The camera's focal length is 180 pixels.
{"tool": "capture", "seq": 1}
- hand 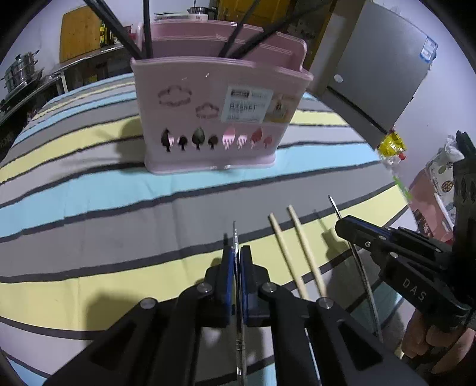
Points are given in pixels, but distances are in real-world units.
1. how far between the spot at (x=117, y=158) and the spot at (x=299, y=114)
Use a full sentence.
The vector from the spot at (x=117, y=158) to the spot at (x=299, y=114) has a length of 29.8 cm.
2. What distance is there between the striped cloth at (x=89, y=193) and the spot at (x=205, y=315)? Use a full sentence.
The distance separating the striped cloth at (x=89, y=193) and the spot at (x=205, y=315) is roughly 15.9 cm.
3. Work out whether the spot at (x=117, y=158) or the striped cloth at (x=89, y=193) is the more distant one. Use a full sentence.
Of the spot at (x=117, y=158) and the striped cloth at (x=89, y=193), the more distant from the viewpoint is the spot at (x=117, y=158).
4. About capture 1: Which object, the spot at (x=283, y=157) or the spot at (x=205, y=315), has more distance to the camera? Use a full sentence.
Of the pair the spot at (x=283, y=157) and the spot at (x=205, y=315), the one farther out is the spot at (x=283, y=157).
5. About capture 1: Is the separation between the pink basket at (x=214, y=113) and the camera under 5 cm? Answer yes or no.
No
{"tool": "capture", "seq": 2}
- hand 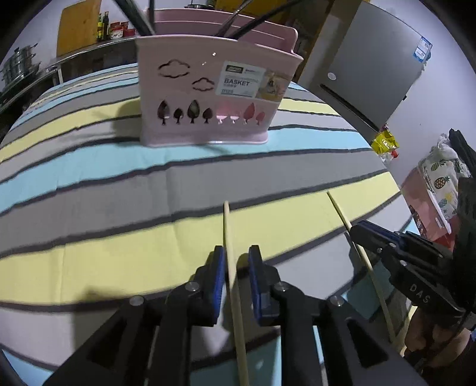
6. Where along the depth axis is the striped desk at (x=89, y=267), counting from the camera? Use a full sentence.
The distance from the camera to the striped desk at (x=89, y=267) is 9.1 cm.
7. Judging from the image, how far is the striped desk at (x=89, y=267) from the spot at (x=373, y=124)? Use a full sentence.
The 3D distance between the striped desk at (x=89, y=267) and the spot at (x=373, y=124) comes to 127.3 cm.
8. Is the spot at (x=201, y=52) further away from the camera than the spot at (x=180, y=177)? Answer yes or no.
No
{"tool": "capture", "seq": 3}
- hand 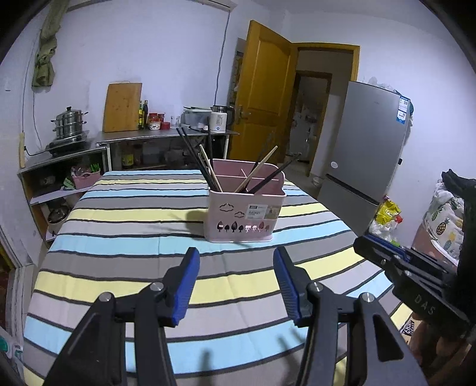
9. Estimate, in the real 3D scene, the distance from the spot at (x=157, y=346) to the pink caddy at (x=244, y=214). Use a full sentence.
The actual distance between the spot at (x=157, y=346) and the pink caddy at (x=244, y=214) is close to 30.0 cm.
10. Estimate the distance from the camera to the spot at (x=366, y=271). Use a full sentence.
The estimated depth of the spot at (x=366, y=271) from the camera is 31.7 cm.
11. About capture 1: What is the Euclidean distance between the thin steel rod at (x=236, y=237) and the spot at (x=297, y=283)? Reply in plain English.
Straight-line distance, the thin steel rod at (x=236, y=237) to the spot at (x=297, y=283): 6.4 cm.
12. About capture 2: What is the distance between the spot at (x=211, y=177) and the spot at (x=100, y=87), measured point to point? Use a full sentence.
The distance of the spot at (x=211, y=177) from the spot at (x=100, y=87) is about 29.5 cm.
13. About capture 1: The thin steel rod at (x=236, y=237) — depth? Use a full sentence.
The thin steel rod at (x=236, y=237) is at a depth of 13.8 cm.
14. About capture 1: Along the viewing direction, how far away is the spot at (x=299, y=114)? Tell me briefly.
The camera depth at the spot at (x=299, y=114) is 29.0 cm.
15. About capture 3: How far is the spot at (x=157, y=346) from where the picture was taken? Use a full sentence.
Relative to the camera, the spot at (x=157, y=346) sits at a depth of 4.5 cm.
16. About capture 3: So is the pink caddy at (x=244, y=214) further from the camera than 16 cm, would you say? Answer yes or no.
Yes
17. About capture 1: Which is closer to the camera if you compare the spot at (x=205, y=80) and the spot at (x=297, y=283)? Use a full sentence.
Of the spot at (x=205, y=80) and the spot at (x=297, y=283), the camera is closer to the spot at (x=205, y=80).
